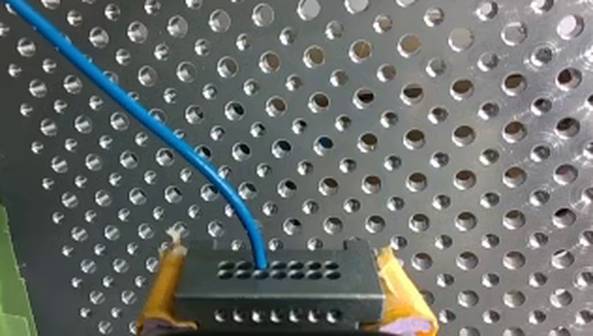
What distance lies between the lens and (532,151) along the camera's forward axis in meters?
0.25

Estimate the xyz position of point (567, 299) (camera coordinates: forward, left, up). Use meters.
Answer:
(0.267, -0.125, -0.061)

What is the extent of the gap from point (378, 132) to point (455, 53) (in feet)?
0.15

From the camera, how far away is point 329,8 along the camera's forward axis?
24.2 centimetres

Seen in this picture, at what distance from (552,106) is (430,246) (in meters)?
0.08

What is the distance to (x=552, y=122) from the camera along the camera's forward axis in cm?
24.0

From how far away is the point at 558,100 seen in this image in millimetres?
237

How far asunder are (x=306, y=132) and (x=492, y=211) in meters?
0.09

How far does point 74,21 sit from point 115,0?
0.03m

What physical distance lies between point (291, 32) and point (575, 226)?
149 mm

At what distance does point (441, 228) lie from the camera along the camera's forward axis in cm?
26.4

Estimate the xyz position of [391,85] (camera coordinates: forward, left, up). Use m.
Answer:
(0.247, -0.041, 0.035)

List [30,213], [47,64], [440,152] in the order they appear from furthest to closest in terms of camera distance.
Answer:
[30,213] → [47,64] → [440,152]

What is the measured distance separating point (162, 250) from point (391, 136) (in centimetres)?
13.4

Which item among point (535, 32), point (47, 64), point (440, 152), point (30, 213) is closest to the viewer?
point (535, 32)

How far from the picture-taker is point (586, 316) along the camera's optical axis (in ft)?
0.88

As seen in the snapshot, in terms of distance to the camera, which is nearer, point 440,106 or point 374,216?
point 440,106

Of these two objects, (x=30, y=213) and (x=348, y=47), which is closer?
(x=348, y=47)

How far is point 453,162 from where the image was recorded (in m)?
0.25

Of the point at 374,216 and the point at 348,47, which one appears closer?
the point at 348,47

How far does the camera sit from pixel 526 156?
9.70 inches

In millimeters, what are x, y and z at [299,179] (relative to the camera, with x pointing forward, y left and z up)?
(269, -1, -5)

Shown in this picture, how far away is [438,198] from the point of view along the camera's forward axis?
0.26 m
